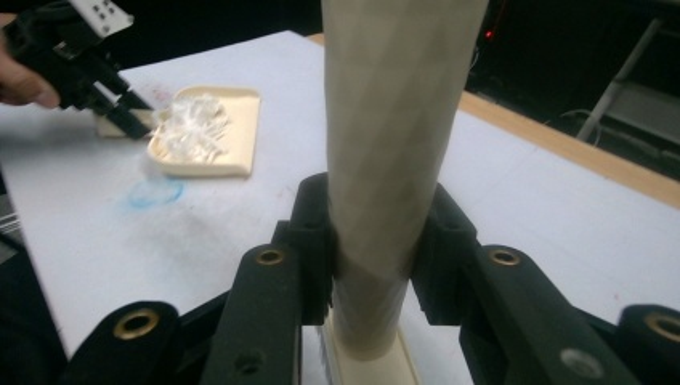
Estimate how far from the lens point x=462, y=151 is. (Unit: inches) 16.5 in.
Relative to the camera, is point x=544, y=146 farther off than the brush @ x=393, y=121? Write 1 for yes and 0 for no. 1
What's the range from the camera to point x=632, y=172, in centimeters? 43.8 cm.
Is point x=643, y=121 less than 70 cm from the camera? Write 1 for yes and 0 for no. 0
